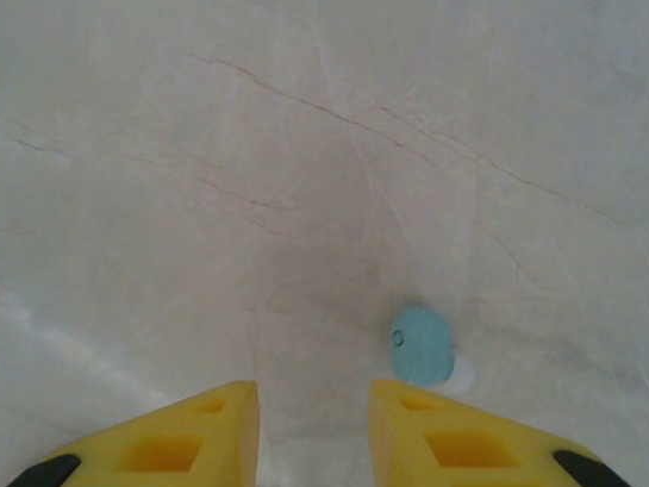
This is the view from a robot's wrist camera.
<question>What's the depth of the tabletop @ (466, 85) in this frame?</question>
<answer>12.5 centimetres</answer>
<question>What's the distance from my viewpoint to the light blue earbud @ (420, 344)?</question>
<answer>12.4 centimetres</answer>
<question>Give the depth of the worktop @ (323, 120) relative to the camera.</question>
<answer>12.7 centimetres</answer>
<question>What is the distance between the camera and the surface at (106, 98)?</question>
<answer>12.8 centimetres</answer>
<question>Let me check the distance from the tabletop @ (466, 85) to the worktop @ (323, 120).</question>
<answer>3.9 centimetres</answer>
<question>So how far is the surface at (623, 299) from the light blue earbud @ (420, 344)?</question>
<answer>5.9 centimetres</answer>
<question>How far is the surface at (266, 44) from where the picture was taken?</question>
<answer>12.5 centimetres</answer>
<question>How far back from the lens is the surface at (317, 274)?</question>
<answer>13.4 centimetres</answer>
